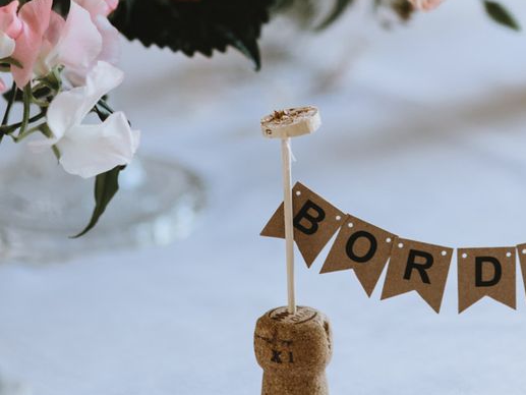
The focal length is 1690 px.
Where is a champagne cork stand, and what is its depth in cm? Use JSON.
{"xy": [291, 324], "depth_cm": 64.6}
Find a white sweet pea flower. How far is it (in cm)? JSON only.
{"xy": [91, 137], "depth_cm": 62.1}
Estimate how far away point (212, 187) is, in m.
0.956
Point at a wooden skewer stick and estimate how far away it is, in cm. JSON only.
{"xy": [285, 132], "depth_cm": 63.2}
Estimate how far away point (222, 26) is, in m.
0.770
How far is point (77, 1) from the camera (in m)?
0.665
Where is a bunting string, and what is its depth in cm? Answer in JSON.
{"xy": [505, 264], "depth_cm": 64.7}
